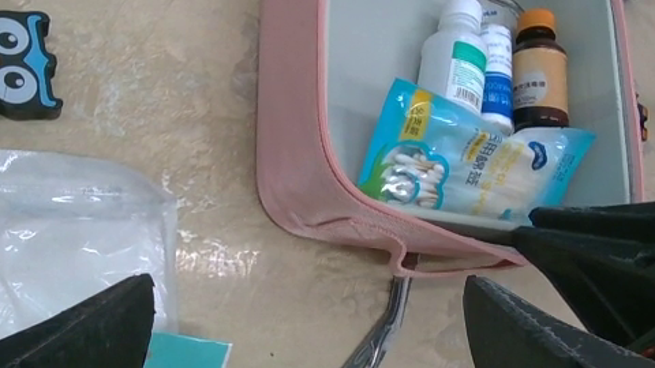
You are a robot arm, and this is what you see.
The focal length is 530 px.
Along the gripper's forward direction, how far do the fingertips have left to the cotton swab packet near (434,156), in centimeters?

15.9

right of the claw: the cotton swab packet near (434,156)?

yes

